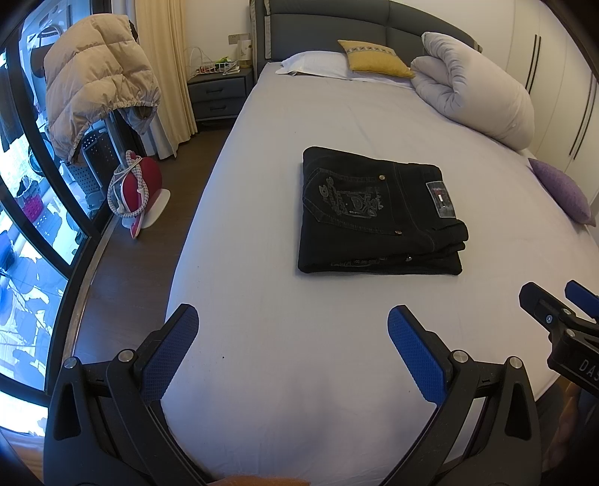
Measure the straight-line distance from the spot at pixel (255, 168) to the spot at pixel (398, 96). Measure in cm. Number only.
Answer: 99.9
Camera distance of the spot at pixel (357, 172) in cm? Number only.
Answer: 36.7
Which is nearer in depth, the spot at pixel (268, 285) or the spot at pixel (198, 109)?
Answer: spot at pixel (268, 285)
